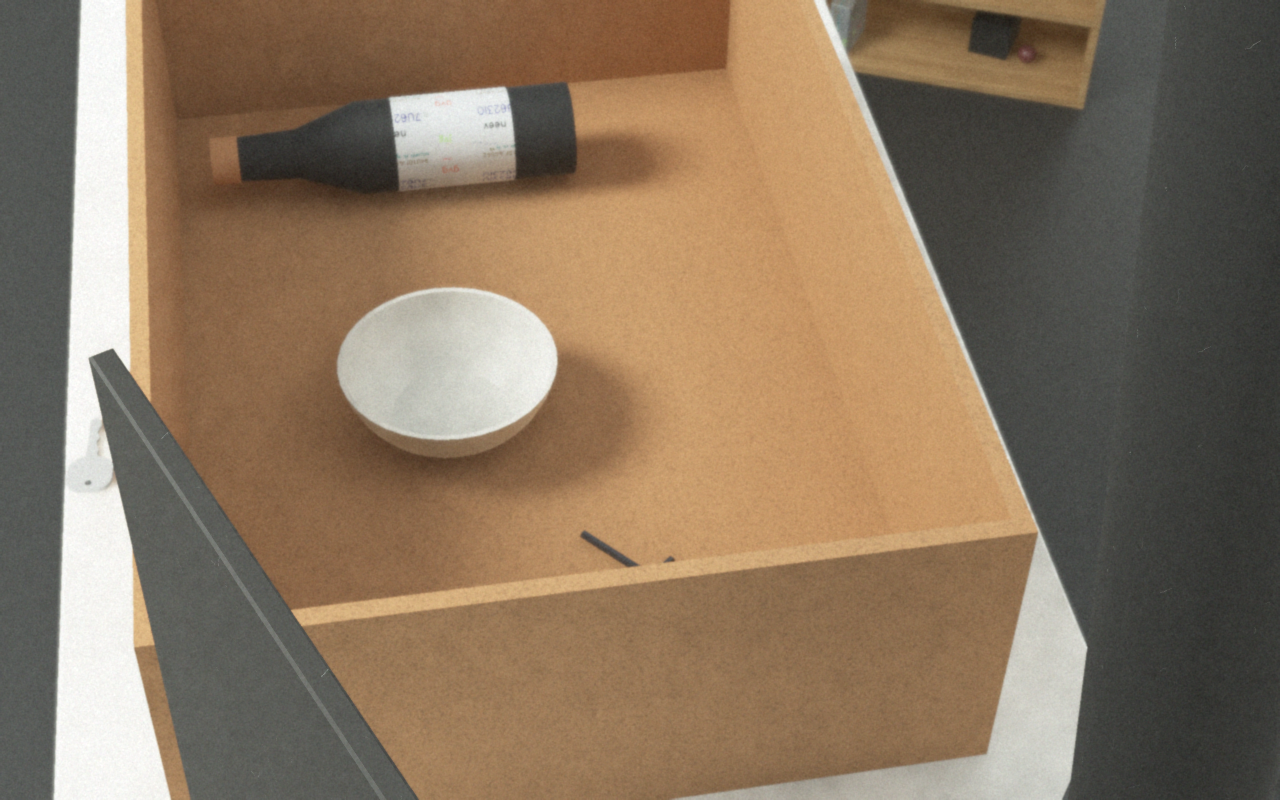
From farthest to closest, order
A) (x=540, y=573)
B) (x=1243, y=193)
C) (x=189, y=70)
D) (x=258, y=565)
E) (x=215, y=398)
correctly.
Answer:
(x=189, y=70) > (x=215, y=398) > (x=540, y=573) > (x=258, y=565) > (x=1243, y=193)

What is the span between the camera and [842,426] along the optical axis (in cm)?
121.4

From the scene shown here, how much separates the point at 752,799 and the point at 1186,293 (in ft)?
1.797

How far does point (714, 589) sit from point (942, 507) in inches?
6.99

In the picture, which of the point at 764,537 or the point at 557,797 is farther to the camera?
the point at 764,537

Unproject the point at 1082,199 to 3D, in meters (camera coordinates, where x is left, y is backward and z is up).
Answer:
(-0.573, -2.695, 0.260)

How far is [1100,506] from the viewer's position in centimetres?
231.3

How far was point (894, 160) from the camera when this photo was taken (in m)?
2.745

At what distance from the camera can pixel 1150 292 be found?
1.826ft

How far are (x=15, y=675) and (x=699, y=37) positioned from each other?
1097 millimetres

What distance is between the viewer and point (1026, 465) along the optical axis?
2.356 m

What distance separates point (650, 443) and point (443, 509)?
128 millimetres

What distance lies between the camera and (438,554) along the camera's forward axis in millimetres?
1139

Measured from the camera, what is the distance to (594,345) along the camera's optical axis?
1.259 m

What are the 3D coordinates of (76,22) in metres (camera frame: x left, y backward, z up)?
(0.794, -2.930, 0.532)

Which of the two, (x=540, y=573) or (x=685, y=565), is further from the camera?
(x=540, y=573)

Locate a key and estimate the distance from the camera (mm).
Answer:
[90,466], 1180 mm

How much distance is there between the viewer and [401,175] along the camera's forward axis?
1326 millimetres
